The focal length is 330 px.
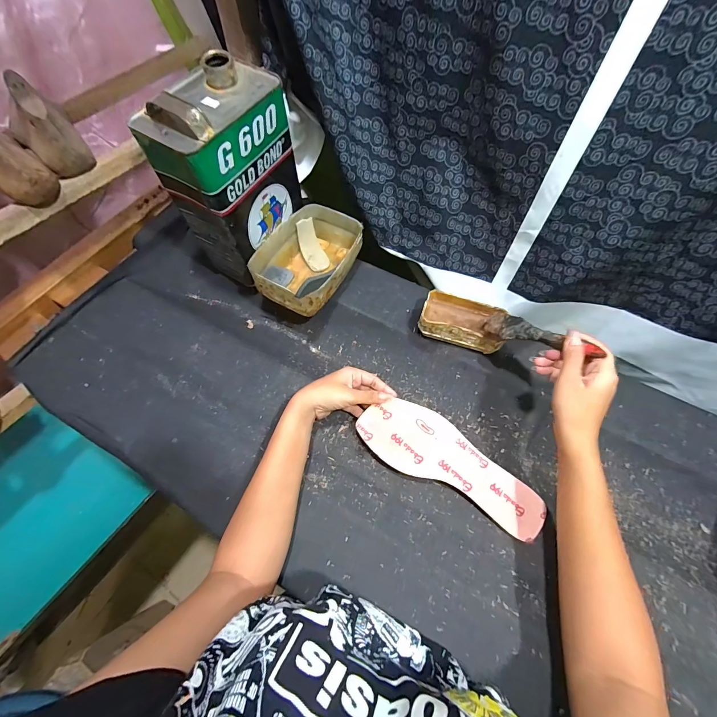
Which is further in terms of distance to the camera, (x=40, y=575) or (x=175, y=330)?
(x=40, y=575)

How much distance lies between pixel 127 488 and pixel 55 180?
0.54 metres

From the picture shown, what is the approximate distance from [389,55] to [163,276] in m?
0.49

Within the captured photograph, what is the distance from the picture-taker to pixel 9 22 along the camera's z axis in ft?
1.98

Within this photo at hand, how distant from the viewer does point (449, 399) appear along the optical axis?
498mm

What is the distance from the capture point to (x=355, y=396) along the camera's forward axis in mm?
415

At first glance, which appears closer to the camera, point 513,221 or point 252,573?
point 252,573

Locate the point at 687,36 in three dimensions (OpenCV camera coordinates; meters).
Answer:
(0.325, -0.318, 0.323)

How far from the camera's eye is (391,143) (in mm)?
547

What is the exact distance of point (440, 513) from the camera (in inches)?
15.78

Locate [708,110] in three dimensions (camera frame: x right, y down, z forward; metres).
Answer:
(0.379, -0.268, 0.354)

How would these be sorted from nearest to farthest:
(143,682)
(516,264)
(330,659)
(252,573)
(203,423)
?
(143,682) < (330,659) < (252,573) < (203,423) < (516,264)

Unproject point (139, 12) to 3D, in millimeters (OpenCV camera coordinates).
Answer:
(-460, -727, 687)

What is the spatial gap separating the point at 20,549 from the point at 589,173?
1.11 meters

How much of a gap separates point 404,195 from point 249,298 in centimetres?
33.6

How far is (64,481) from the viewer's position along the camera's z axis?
65.4 cm

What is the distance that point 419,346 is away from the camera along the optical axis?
0.52m

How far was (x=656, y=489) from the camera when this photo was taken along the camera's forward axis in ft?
1.44

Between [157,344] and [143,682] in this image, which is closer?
[143,682]

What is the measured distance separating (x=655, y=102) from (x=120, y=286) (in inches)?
30.34

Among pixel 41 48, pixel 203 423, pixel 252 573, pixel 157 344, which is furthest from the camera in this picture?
pixel 41 48

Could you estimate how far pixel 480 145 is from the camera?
19.06 inches

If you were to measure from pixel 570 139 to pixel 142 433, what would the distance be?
67.5cm
